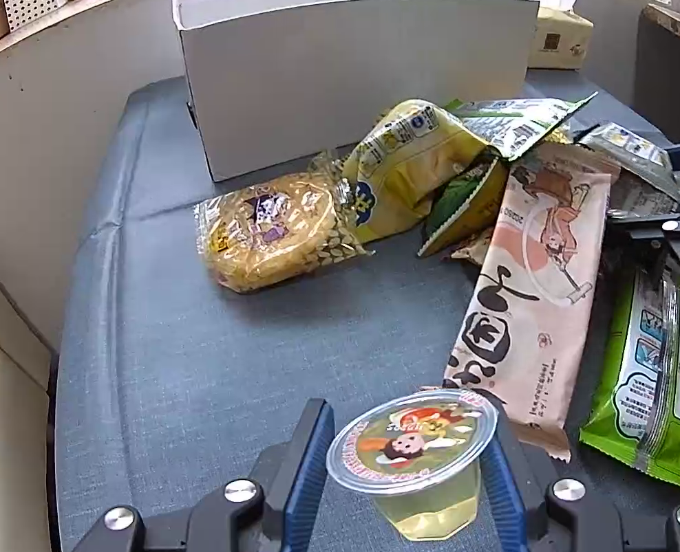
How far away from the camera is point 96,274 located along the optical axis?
25.2 centimetres

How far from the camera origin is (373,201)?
235 millimetres

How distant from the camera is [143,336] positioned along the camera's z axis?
0.218 m

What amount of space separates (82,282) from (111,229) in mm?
48

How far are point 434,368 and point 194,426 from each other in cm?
11.9

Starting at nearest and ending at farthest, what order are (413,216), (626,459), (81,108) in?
(626,459) → (413,216) → (81,108)

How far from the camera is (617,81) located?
634 millimetres

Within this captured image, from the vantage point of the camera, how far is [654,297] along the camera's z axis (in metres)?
0.194

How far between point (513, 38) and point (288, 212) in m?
0.250

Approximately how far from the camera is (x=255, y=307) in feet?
0.744

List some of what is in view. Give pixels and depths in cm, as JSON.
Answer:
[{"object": "round cake packet", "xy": [276, 231], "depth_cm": 22.9}, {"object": "yellow bag", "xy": [407, 162], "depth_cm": 22.9}, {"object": "grey bag", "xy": [641, 169], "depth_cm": 20.0}, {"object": "green packet", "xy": [654, 375], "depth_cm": 16.4}, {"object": "open white box", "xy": [358, 52], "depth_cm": 27.0}, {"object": "blue-grey tabletop", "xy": [173, 341], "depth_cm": 21.5}]

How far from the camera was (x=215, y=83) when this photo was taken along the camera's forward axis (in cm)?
24.9

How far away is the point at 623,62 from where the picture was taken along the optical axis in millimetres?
599

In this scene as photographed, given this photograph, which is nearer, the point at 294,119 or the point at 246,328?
the point at 246,328

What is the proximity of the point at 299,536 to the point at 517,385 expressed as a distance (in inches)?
4.71

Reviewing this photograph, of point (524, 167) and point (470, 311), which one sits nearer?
point (470, 311)

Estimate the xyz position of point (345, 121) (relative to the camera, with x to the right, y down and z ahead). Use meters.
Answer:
(0.001, -0.118, 0.309)

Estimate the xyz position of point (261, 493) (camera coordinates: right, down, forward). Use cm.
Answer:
(-1.7, 4.3, 7.6)
